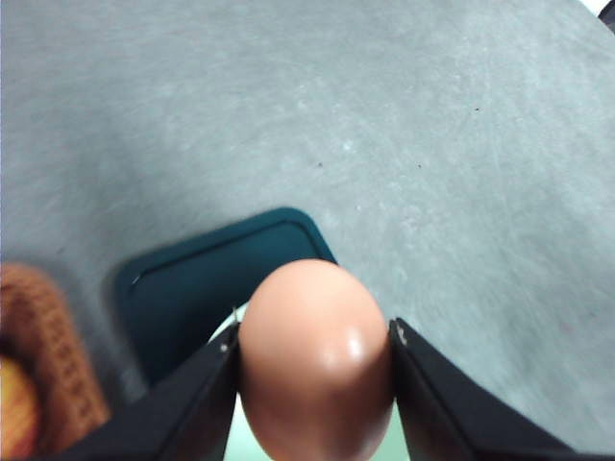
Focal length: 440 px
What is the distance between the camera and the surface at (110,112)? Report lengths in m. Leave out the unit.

0.38

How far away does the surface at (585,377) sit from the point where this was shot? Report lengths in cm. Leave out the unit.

39

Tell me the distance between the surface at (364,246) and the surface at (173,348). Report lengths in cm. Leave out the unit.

18

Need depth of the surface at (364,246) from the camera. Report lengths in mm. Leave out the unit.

389

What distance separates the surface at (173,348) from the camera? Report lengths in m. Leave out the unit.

0.30

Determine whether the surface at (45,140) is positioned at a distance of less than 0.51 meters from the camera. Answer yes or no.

Yes.

